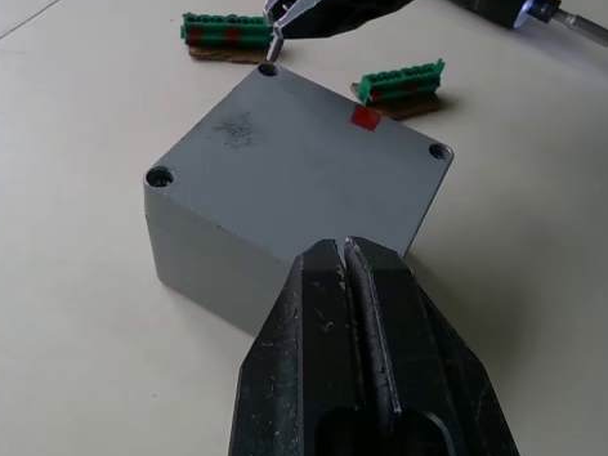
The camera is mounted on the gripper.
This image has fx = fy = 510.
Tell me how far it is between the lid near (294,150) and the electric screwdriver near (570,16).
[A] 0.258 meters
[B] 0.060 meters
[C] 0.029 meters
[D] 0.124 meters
A
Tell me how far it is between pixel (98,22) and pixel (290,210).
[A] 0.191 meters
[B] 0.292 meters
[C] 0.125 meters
A
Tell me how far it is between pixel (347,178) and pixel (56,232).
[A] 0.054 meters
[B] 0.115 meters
B
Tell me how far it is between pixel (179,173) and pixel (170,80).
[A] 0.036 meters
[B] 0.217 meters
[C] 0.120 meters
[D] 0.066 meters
C
